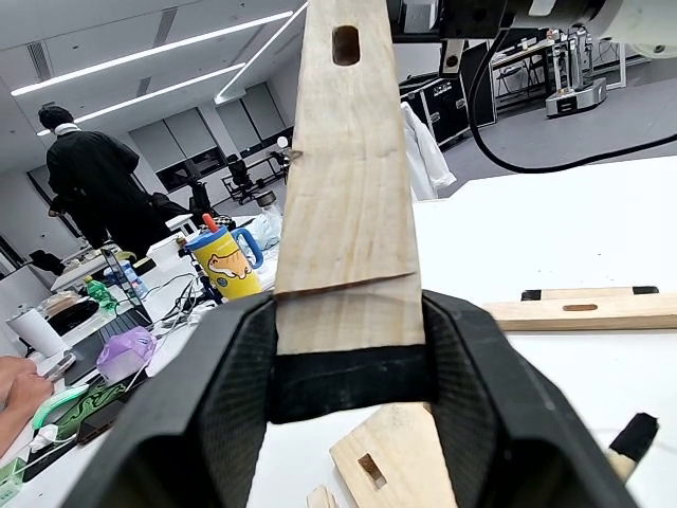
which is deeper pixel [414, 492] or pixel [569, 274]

pixel [569, 274]

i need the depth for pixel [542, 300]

39.2 cm

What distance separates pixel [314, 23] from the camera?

12.9 cm

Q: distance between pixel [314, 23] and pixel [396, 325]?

12.5 cm

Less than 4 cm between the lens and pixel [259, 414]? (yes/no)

no

